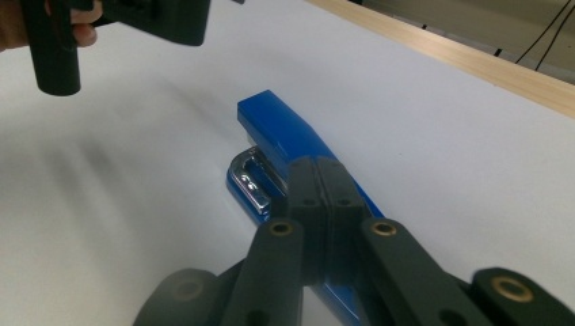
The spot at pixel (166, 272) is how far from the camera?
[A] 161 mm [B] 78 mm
A
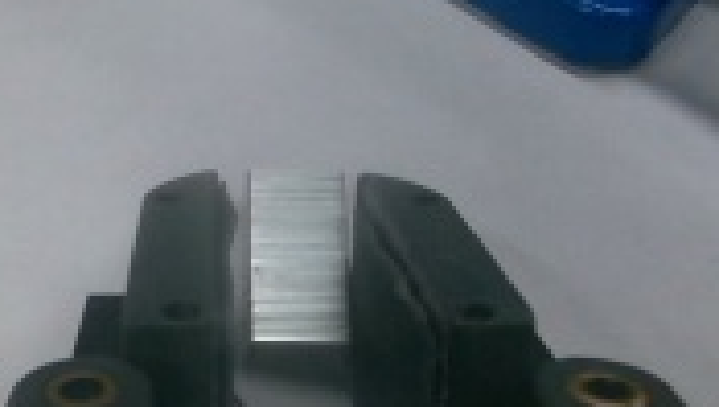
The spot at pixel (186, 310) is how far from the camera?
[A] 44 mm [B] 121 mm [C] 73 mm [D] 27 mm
C
